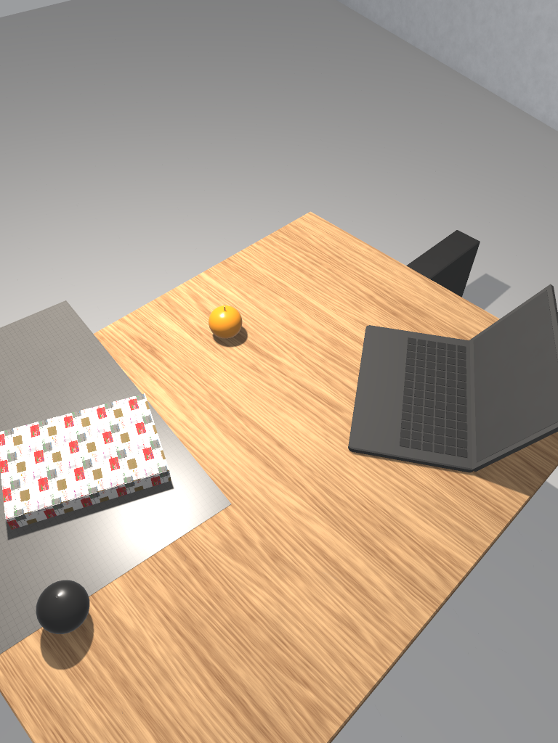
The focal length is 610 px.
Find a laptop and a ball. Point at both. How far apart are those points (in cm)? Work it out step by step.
Laptop: pixel (459, 390), depth ≈ 110.4 cm
Ball: pixel (62, 606), depth ≈ 77.3 cm
Difference across the image ≈ 65.5 cm
Depth difference = 110.4 - 77.3 = 33.1 cm
Distance = sqrt(difference across the image^2 + depth difference^2) = sqrt(65.5^2 + 33.1^2) = 73.4 cm
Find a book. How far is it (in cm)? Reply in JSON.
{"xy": [79, 460], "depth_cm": 96.0}
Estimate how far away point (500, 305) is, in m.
2.619
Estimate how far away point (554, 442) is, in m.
1.047
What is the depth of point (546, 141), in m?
3.619
